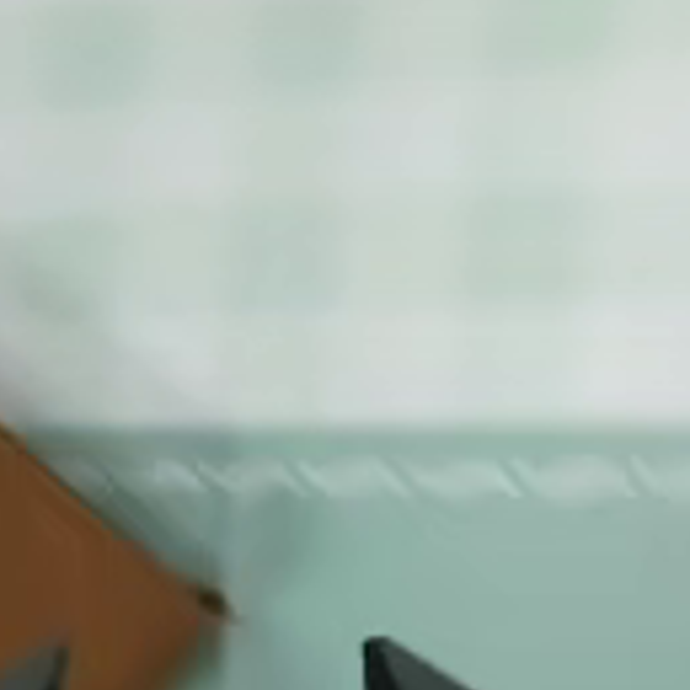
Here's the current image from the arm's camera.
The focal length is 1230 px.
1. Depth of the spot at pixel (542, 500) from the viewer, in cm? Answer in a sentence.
From the lens, the spot at pixel (542, 500) is about 40.3 cm away.
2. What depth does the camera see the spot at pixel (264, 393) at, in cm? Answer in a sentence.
The estimated depth of the spot at pixel (264, 393) from the camera is 43.0 cm.
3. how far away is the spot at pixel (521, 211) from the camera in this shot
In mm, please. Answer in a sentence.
Measured from the camera, the spot at pixel (521, 211) is 416 mm away.
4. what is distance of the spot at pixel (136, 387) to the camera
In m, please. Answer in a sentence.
The z-distance from the camera to the spot at pixel (136, 387) is 0.442 m.
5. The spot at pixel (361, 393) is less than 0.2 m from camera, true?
nope
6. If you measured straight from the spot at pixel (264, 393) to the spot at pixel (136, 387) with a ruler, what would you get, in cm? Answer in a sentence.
The direct distance between the spot at pixel (264, 393) and the spot at pixel (136, 387) works out to 4.9 cm.
